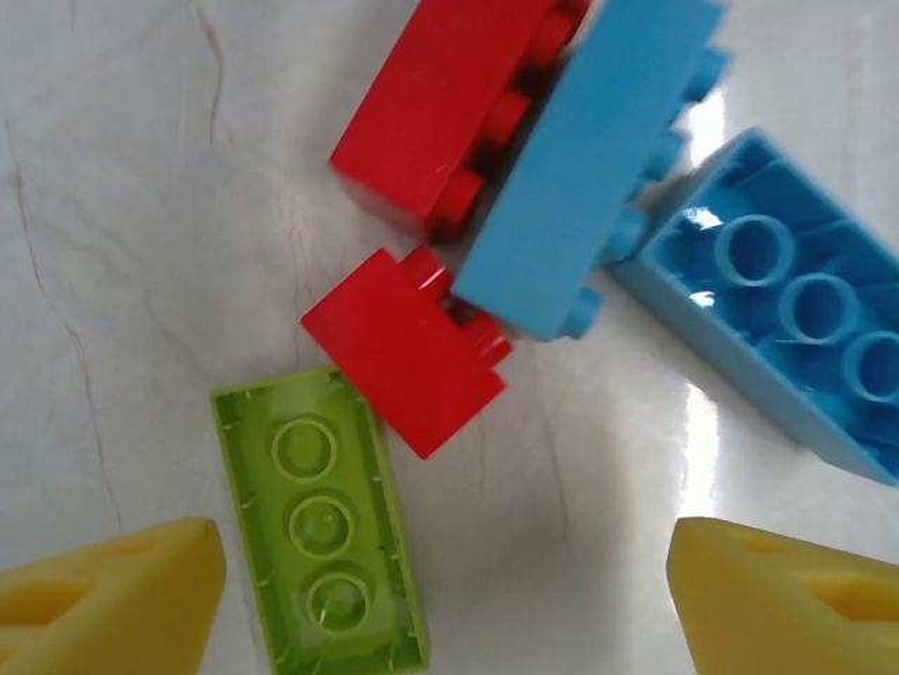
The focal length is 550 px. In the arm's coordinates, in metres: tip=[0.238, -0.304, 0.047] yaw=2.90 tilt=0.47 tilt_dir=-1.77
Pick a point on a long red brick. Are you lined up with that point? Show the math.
Long red brick: at (450, 120)
Spot straight below the gripper: (448, 499)
Offset right in the picture ≈ 0.001 m
Offset up in the picture ≈ 0.070 m
Picture right, in the arm's axes = (cos(yaw), sin(yaw)) = (cos(2.90), sin(2.90)) = (-0.971, 0.239)
Picture up, in the arm's axes = (-sin(yaw), cos(yaw)) = (-0.239, -0.971)
Move = offset right * picture right + offset up * picture up = 0.001 * (-0.971, 0.239) + 0.070 * (-0.239, -0.971) = (-0.018, -0.068) m
New position = tip + move = (0.238, -0.304) + (-0.018, -0.068) = (0.220, -0.372) m
Length of the move = sqrt((-0.018)^2 + (-0.068)^2) = 0.070 m
Lined up (within 0.02 m)? 0.070 >= 0.02, so no
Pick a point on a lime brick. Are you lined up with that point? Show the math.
Lime brick: at (316, 542)
Spot straight below the gripper: (448, 499)
Offset right in the picture ≈ -0.027 m
Offset up in the picture ≈ -0.007 m
Picture right, in the arm's axes = (cos(yaw), sin(yaw)) = (cos(2.90), sin(2.90)) = (-0.971, 0.239)
Picture up, in the arm's axes = (-sin(yaw), cos(yaw)) = (-0.239, -0.971)
Move = offset right * picture right + offset up * picture up = -0.027 * (-0.971, 0.239) + (-0.007) * (-0.239, -0.971) = (0.028, 0.000) m
New position = tip + move = (0.238, -0.304) + (0.028, 0.000) = (0.266, -0.304) m
Length of the move = sqrt(0.028^2 + 0.000^2) = 0.028 m
Lined up (within 0.02 m)? 0.028 >= 0.02, so no
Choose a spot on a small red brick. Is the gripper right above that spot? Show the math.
Small red brick: at (405, 352)
Spot straight below the gripper: (448, 499)
Offset right in the picture ≈ -0.007 m
Offset up in the picture ≈ 0.032 m
Picture right, in the arm's axes = (cos(yaw), sin(yaw)) = (cos(2.90), sin(2.90)) = (-0.971, 0.239)
Picture up, in the arm's axes = (-sin(yaw), cos(yaw)) = (-0.239, -0.971)
Move = offset right * picture right + offset up * picture up = -0.007 * (-0.971, 0.239) + 0.032 * (-0.239, -0.971) = (-0.001, -0.033) m
New position = tip + move = (0.238, -0.304) + (-0.001, -0.033) = (0.237, -0.337) m
Length of the move = sqrt((-0.001)^2 + (-0.033)^2) = 0.033 m
Lined up (within 0.02 m)? 0.033 >= 0.02, so no
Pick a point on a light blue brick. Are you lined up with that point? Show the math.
Light blue brick: at (590, 155)
Spot straight below the gripper: (448, 499)
Offset right in the picture ≈ 0.024 m
Offset up in the picture ≈ 0.065 m
Picture right, in the arm's axes = (cos(yaw), sin(yaw)) = (cos(2.90), sin(2.90)) = (-0.971, 0.239)
Picture up, in the arm's axes = (-sin(yaw), cos(yaw)) = (-0.239, -0.971)
Move = offset right * picture right + offset up * picture up = 0.024 * (-0.971, 0.239) + 0.065 * (-0.239, -0.971) = (-0.039, -0.057) m
New position = tip + move = (0.238, -0.304) + (-0.039, -0.057) = (0.199, -0.361) m
Length of the move = sqrt((-0.039)^2 + (-0.057)^2) = 0.069 m
Lined up (within 0.02 m)? 0.069 >= 0.02, so no
